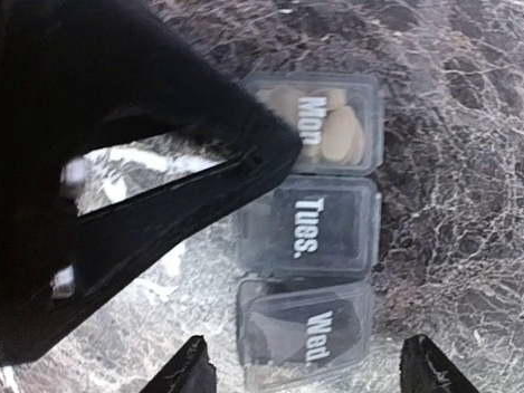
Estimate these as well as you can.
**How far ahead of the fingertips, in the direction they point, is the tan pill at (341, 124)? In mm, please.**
Still 36 millimetres.

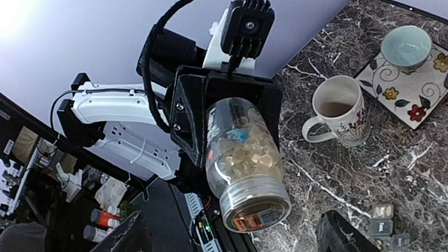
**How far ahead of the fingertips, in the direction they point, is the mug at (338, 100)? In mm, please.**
Still 364 millimetres.

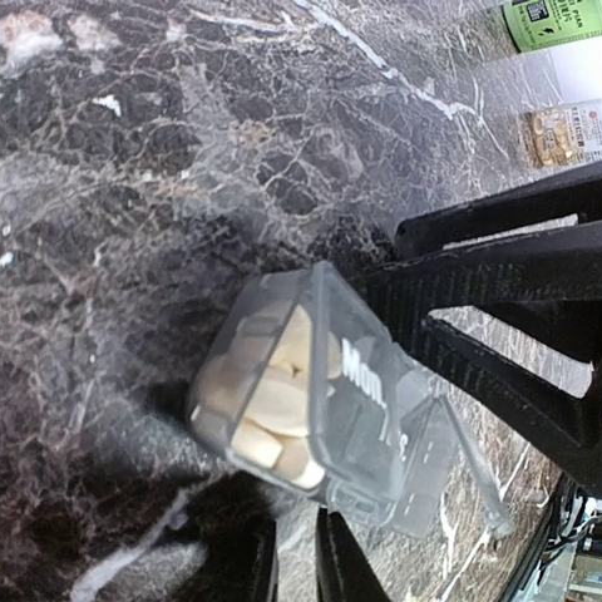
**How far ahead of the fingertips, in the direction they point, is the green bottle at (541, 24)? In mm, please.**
Still 267 millimetres.

